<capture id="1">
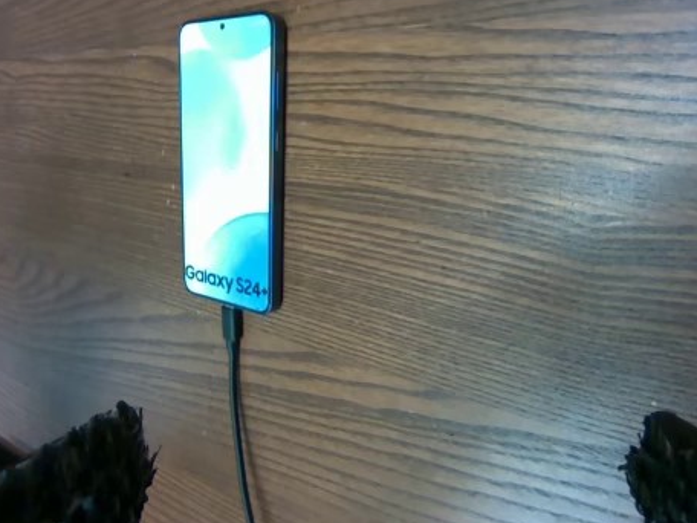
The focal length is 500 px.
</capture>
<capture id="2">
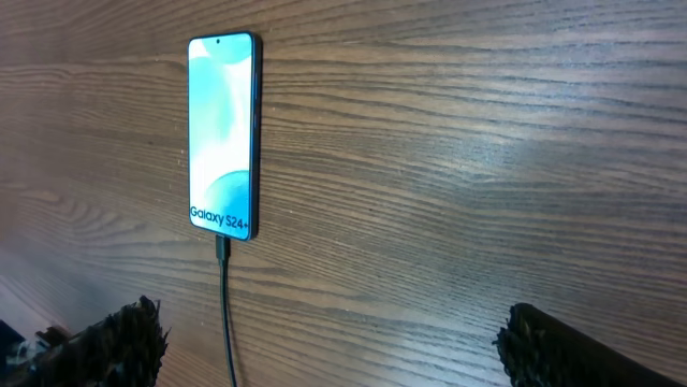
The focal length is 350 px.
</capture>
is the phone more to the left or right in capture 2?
Left.
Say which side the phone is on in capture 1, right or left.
Left.
